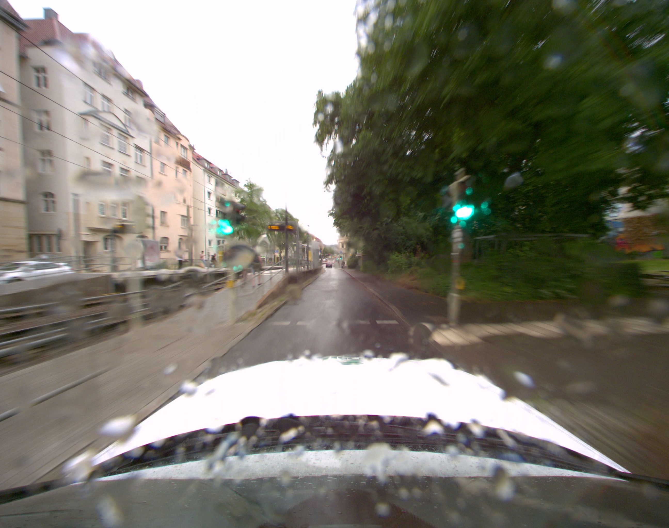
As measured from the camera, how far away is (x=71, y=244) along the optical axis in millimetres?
21343

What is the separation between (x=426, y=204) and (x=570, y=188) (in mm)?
12172

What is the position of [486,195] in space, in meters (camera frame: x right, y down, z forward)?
(5.92, -2.64, 10.02)

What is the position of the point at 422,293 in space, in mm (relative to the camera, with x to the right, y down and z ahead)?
(3647, 1342, 11004)

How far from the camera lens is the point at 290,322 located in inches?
259

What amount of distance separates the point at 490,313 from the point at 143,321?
31.2ft

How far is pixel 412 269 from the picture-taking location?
1612 centimetres

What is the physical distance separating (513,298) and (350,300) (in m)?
5.65

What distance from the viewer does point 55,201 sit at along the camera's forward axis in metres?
21.0

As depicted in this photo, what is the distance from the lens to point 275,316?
7.36 metres

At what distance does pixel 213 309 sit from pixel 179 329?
174 cm

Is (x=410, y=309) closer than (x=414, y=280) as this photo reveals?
Yes

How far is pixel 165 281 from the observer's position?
17368mm

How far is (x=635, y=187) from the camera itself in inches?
563

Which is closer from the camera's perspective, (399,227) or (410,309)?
(410,309)

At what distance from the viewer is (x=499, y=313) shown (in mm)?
6629

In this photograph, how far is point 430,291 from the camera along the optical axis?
10.7 metres

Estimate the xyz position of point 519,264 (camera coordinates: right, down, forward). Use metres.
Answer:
(6.36, 0.08, 8.82)

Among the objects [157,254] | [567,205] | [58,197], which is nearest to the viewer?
[567,205]

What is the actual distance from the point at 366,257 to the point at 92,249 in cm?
3478

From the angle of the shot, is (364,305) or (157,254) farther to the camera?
(157,254)

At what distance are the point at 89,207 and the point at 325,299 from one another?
25782 mm

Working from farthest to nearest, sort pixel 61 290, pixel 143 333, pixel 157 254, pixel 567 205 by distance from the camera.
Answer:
pixel 157 254
pixel 567 205
pixel 61 290
pixel 143 333
